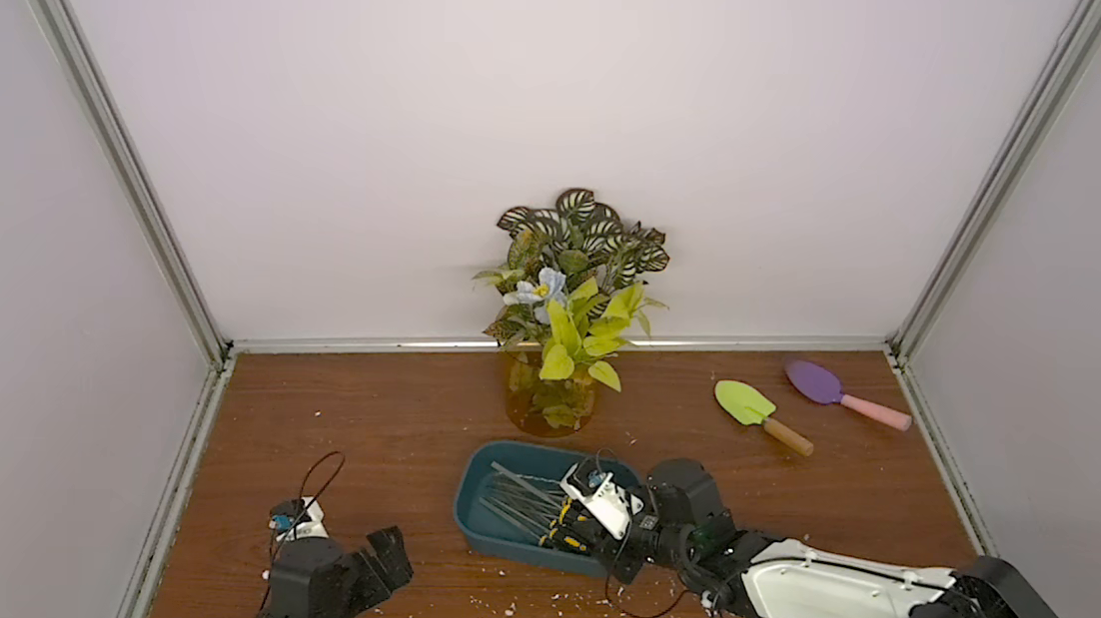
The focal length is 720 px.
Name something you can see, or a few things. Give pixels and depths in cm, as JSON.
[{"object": "purple trowel pink handle", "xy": [809, 378], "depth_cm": 119.0}, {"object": "green trowel wooden handle", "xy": [751, 407], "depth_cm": 115.3}, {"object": "amber glass vase", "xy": [552, 409], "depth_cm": 112.0}, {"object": "artificial plant bouquet", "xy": [573, 274], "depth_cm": 106.0}]
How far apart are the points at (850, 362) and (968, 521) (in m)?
0.31
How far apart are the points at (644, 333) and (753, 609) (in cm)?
45.3
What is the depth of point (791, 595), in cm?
61.7
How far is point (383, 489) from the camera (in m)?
1.10
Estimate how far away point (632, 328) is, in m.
0.98
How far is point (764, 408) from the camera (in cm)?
115.1
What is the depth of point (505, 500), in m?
1.04
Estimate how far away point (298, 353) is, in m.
1.24
